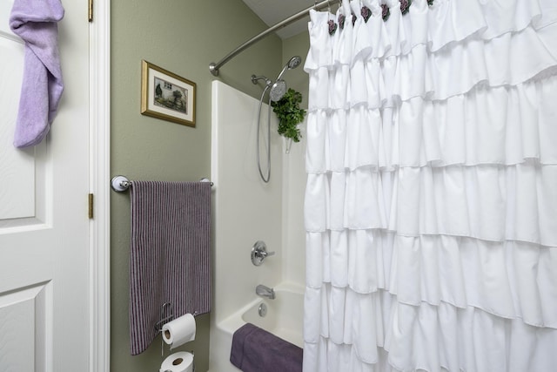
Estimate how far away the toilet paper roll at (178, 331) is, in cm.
88.6
